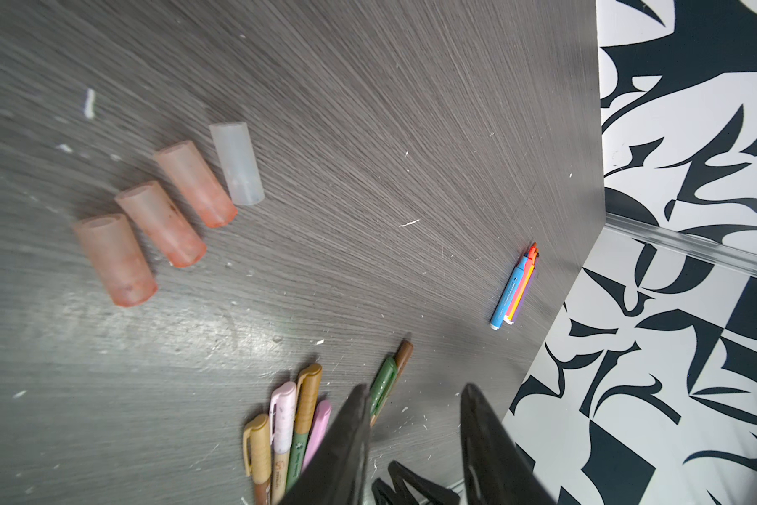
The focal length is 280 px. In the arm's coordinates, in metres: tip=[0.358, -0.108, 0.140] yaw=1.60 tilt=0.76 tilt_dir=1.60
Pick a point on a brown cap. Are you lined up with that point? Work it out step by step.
Brown cap: at (104, 234)
Spot straight below the gripper: (272, 260)
Error right in the picture ≈ -0.061 m
Error up in the picture ≈ 0.040 m
Picture right, in the arm's axes = (cos(yaw), sin(yaw)) = (cos(1.60), sin(1.60)) = (-0.029, 1.000)
Picture up, in the arm's axes = (-sin(yaw), cos(yaw)) = (-1.000, -0.029)
Move = error right × picture right + error up × picture up = -0.061 × (-0.029, 1.000) + 0.040 × (-1.000, -0.029) = (-0.038, -0.062) m
Goal = tip + move = (0.358, -0.108) + (-0.038, -0.062) = (0.320, -0.170) m
Distance to move = √((-0.038)² + (-0.062)²) = 0.073 m
Lined up (within 0.02 m)? 0.073 ≥ 0.02, so no
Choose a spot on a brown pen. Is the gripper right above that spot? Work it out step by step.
Brown pen: at (404, 351)
Spot straight below the gripper: (272, 260)
Error right in the picture ≈ 0.101 m
Error up in the picture ≈ -0.140 m
Picture right, in the arm's axes = (cos(yaw), sin(yaw)) = (cos(1.60), sin(1.60)) = (-0.029, 1.000)
Picture up, in the arm's axes = (-sin(yaw), cos(yaw)) = (-1.000, -0.029)
Move = error right × picture right + error up × picture up = 0.101 × (-0.029, 1.000) + (-0.140) × (-1.000, -0.029) = (0.137, 0.105) m
Goal = tip + move = (0.358, -0.108) + (0.137, 0.105) = (0.495, -0.003) m
Distance to move = √(0.137² + 0.105²) = 0.173 m
Lined up (within 0.02 m)? 0.173 ≥ 0.02, so no
